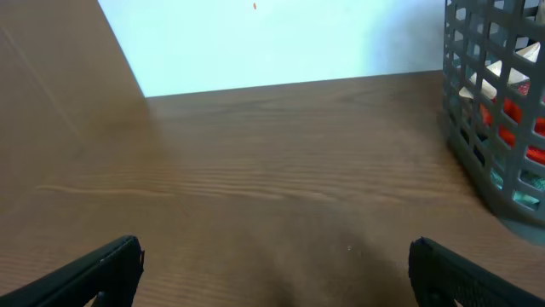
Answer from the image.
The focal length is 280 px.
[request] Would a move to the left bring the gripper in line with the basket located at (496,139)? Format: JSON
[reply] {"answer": false}
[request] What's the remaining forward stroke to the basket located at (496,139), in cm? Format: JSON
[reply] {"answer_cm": 14.0}
